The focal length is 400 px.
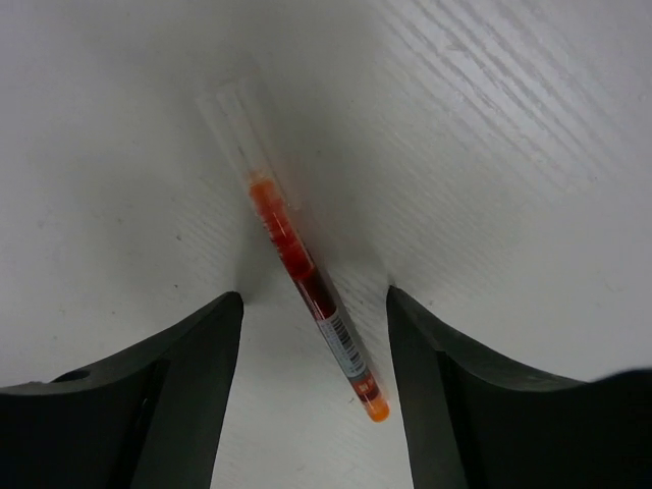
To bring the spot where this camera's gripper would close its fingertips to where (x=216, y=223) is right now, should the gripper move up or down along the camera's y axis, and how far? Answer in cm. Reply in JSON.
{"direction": "up", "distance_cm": 2.8}

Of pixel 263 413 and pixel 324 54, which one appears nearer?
pixel 324 54

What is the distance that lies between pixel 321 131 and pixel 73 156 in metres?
0.083

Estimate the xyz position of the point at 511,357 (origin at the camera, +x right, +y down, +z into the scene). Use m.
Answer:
(0.074, 0.044, 0.160)

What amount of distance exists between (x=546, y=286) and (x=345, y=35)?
4.32 inches

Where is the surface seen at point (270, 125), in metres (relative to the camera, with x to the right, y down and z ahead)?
(-0.018, -0.038, 0.125)

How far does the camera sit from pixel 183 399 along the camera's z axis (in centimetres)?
9.0

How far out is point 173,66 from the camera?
0.118 meters

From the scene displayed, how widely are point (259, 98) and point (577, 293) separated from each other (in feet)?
0.427

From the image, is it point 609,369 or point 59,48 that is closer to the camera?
point 59,48

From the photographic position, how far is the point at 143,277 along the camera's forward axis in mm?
152

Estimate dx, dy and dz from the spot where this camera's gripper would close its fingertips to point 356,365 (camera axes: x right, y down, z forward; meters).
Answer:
(0.016, 0.027, 0.008)

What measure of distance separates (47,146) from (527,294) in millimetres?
174

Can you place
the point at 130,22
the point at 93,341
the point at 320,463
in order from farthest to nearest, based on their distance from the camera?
the point at 320,463
the point at 93,341
the point at 130,22

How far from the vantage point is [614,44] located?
0.360ft

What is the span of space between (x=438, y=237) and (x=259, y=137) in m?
0.068

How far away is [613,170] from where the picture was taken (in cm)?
12.5

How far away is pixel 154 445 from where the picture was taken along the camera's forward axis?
75 millimetres

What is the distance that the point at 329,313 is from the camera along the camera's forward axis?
0.147 meters

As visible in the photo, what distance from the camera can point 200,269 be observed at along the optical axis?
0.149 m

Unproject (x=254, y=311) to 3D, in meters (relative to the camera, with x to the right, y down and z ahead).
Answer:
(-0.029, 0.025, 0.157)

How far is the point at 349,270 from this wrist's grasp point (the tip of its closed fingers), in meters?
0.017

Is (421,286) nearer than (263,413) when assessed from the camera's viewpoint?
Yes

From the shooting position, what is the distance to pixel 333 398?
0.578 feet

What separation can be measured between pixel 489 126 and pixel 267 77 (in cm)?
6.8

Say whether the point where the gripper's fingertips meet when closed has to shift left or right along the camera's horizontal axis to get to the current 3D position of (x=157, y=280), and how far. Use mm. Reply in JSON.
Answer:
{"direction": "left", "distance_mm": 60}

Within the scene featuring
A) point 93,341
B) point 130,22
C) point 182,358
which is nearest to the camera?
point 182,358
